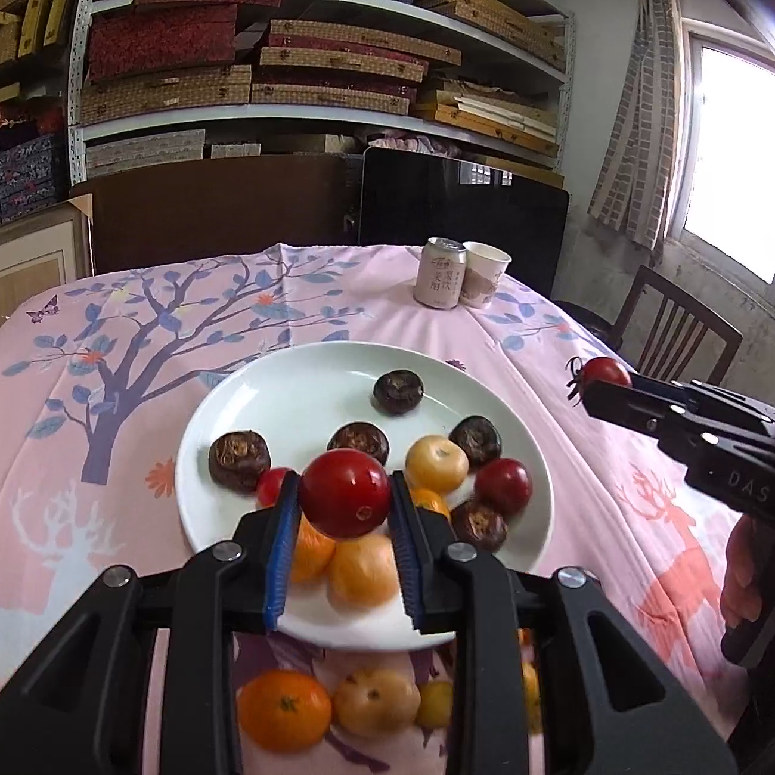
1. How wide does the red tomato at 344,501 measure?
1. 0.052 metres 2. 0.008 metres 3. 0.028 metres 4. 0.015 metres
3.
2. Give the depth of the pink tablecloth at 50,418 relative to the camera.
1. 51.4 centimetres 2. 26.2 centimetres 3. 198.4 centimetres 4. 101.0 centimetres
2.
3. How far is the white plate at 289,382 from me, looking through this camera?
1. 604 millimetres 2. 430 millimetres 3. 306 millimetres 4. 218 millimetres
3.
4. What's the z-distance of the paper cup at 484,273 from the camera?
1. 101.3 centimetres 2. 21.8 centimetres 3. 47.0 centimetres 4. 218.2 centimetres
3.
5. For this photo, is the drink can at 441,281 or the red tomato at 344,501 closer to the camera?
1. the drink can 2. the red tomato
2.
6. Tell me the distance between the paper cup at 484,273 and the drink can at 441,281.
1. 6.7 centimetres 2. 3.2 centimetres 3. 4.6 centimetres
1.
